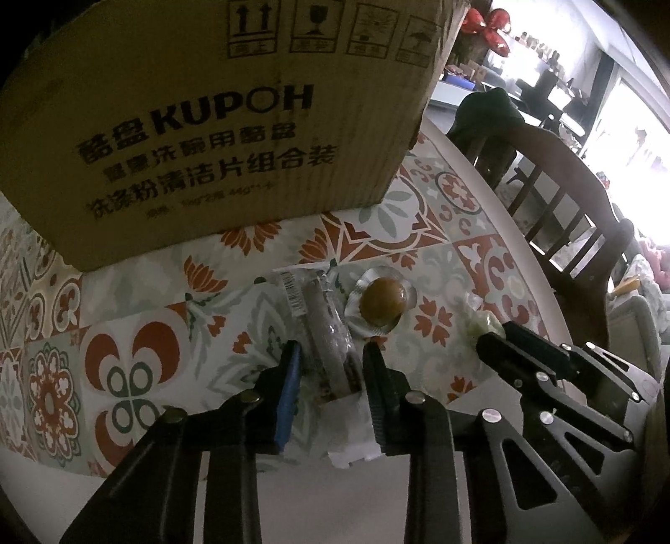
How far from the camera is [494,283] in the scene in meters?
0.166

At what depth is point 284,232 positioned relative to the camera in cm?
15.8

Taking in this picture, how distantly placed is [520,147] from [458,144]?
0.102 meters

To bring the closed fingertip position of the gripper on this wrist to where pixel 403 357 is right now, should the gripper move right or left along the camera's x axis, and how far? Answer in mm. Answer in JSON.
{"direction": "right", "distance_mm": 40}

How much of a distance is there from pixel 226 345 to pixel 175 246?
7.5 centimetres

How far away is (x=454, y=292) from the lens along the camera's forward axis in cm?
15.7

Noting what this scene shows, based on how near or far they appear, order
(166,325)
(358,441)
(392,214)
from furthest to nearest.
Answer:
1. (392,214)
2. (166,325)
3. (358,441)

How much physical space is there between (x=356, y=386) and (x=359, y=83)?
0.131 metres

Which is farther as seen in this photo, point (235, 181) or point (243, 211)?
point (243, 211)

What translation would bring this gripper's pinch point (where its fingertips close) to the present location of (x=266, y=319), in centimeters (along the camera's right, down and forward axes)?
(-3.4, -1.7, 0.2)

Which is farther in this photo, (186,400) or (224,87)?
(186,400)

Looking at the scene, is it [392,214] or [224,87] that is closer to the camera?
[224,87]

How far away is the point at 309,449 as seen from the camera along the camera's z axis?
107 millimetres

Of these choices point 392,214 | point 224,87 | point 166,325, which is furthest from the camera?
point 392,214

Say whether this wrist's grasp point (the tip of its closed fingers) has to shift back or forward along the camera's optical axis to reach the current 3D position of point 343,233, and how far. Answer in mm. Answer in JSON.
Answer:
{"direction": "forward", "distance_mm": 33}

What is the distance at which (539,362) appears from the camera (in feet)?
0.311

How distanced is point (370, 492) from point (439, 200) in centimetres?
21.3

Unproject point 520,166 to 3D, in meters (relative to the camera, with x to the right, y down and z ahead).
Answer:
(1.340, -0.839, 1.323)

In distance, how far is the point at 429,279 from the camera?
15.8cm

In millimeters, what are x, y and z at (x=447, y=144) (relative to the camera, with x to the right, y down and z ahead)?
(131, -158, 238)

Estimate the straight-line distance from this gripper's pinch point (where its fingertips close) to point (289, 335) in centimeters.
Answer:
2.3

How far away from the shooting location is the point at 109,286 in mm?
124

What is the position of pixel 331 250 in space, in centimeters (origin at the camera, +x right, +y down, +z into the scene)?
(0.0, -2.1, 15.6)

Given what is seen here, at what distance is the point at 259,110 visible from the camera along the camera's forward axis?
8.2 cm

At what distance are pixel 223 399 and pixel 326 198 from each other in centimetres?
12.8

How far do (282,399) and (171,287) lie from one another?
100 mm

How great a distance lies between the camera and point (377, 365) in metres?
0.099
